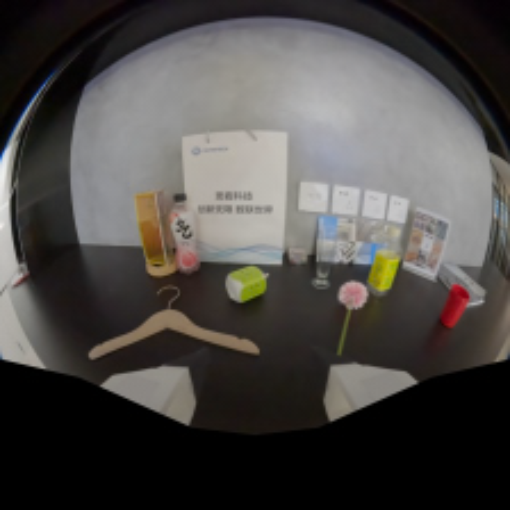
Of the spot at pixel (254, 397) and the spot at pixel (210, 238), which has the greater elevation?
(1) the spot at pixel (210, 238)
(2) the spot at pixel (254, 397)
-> 1
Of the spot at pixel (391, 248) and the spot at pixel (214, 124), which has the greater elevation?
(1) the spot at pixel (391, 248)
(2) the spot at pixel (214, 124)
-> 2
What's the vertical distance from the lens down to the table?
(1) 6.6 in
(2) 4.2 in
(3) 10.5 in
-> 3
